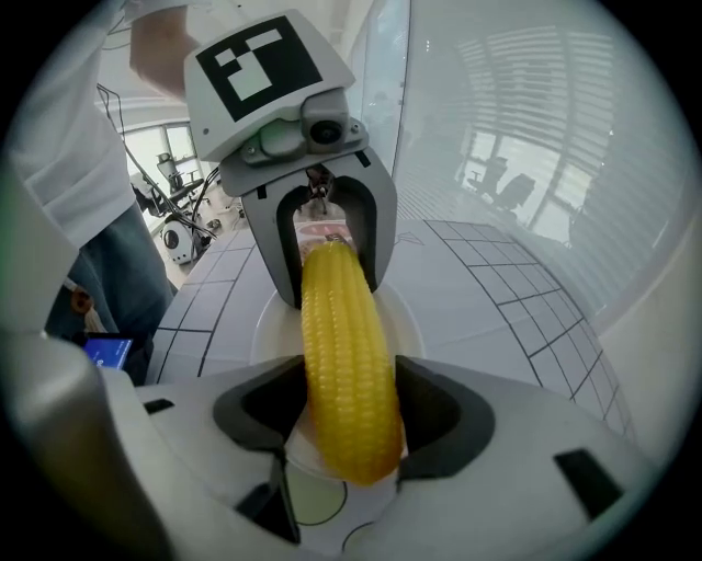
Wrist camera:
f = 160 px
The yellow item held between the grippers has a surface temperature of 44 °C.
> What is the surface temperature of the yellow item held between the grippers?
44 °C
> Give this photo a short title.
Two Grippers Holding Corn
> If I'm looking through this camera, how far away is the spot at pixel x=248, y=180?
3.4 in
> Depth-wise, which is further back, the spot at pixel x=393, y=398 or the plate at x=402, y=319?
the plate at x=402, y=319
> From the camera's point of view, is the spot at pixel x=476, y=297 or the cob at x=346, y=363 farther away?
the spot at pixel x=476, y=297
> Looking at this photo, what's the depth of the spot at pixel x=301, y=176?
3.8 in
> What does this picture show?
A fisheye view of two robotic grippers holding a yellow corn cob above a white table with a black grid pattern, with a person standing at the left.
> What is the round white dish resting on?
the table
